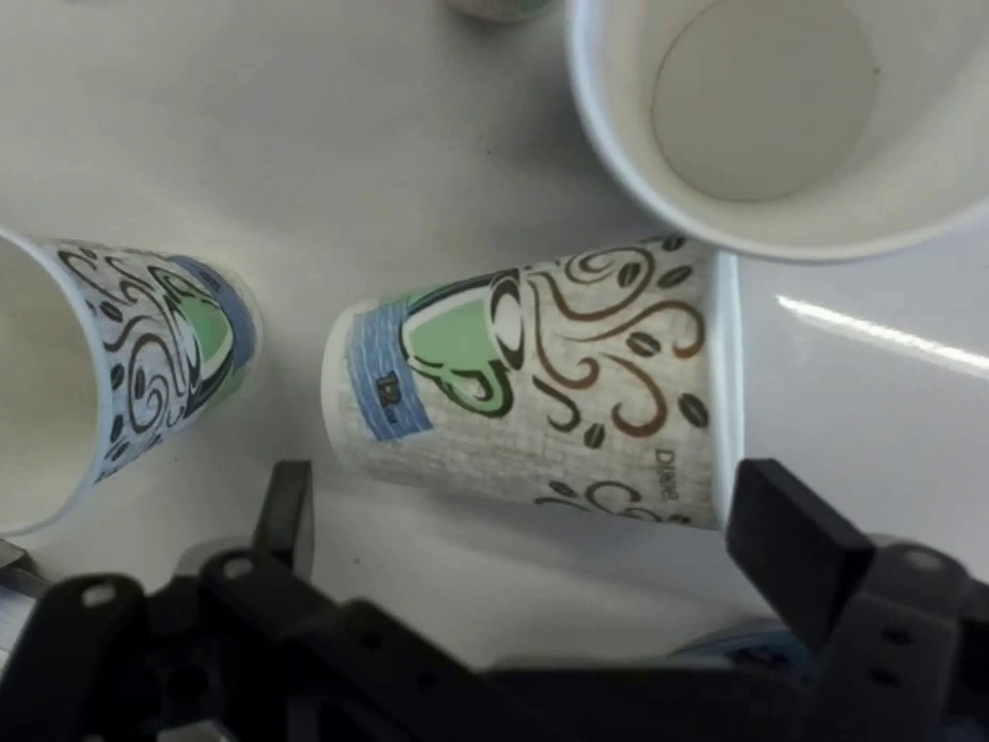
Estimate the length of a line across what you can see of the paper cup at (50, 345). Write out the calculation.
True size ≈ 8.3 cm
Edges: (16, 533), (70, 240)
Size in pixels = √((70 − 16)² + (533 − 240)²) = 298 px
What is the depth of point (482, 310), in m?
0.223
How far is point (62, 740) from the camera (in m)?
0.083
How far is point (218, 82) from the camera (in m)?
0.295
